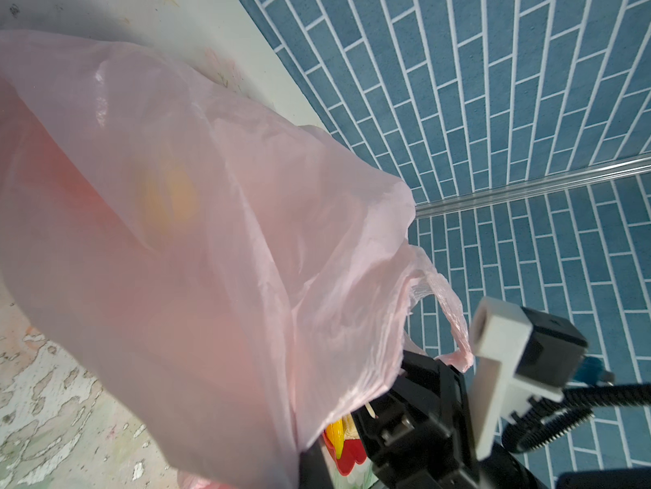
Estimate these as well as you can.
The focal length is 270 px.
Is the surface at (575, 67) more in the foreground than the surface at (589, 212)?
Yes.
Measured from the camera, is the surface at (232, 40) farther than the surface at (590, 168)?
No.
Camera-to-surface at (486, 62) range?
Close to 55.0 centimetres.
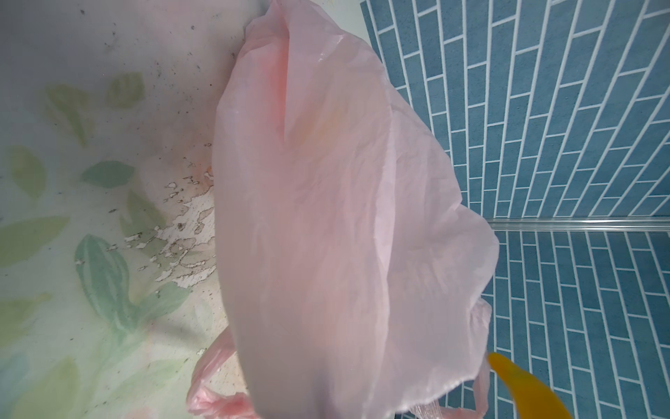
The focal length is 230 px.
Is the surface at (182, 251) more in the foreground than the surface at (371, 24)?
Yes.
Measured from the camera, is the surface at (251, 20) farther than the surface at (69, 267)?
Yes.
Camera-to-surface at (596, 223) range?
Close to 75.3 centimetres.
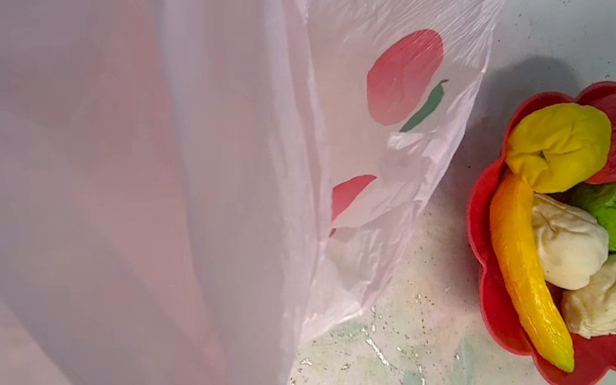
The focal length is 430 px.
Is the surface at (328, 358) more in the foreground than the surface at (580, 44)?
Yes.
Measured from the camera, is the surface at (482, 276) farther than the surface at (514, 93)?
No.
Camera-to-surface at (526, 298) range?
Close to 38.9 centimetres.
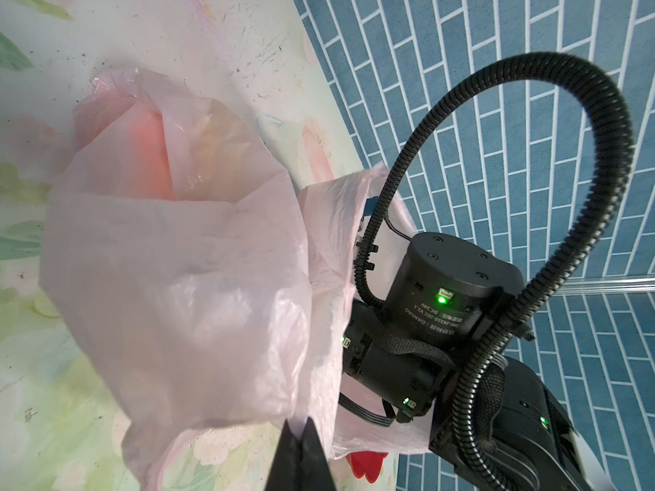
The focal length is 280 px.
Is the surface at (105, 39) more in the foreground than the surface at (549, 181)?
Yes.
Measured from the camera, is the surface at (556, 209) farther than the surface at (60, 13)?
Yes.
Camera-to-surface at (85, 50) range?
Close to 22.6 centimetres.
